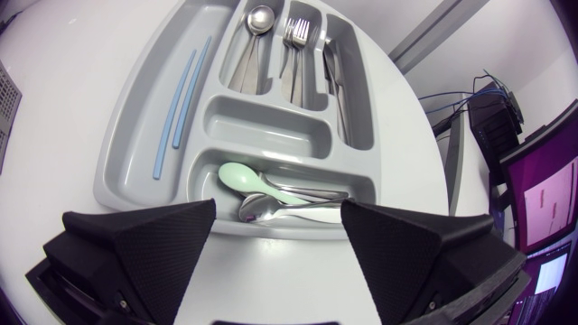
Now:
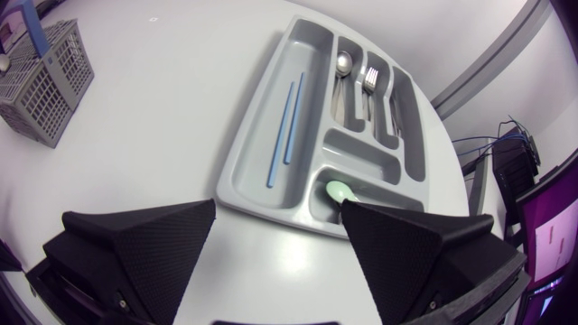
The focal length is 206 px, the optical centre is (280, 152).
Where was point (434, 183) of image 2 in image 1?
[392, 149]
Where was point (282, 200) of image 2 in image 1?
[169, 194]
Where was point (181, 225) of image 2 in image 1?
on the gripper
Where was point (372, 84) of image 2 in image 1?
[303, 37]
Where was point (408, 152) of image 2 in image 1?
[353, 113]
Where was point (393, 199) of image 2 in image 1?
[324, 177]
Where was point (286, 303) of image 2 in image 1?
[196, 312]
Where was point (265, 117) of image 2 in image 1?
[155, 97]
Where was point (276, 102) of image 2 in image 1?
[171, 76]
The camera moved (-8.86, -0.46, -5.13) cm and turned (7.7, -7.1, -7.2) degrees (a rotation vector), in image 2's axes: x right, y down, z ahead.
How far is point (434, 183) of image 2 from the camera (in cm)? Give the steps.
In image 1: (392, 149)
Lens distortion: too large to triangulate
Depth ~ 32.7 cm
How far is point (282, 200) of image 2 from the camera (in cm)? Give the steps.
In image 1: (169, 194)
Lens distortion: too large to triangulate
Depth ~ 22.7 cm
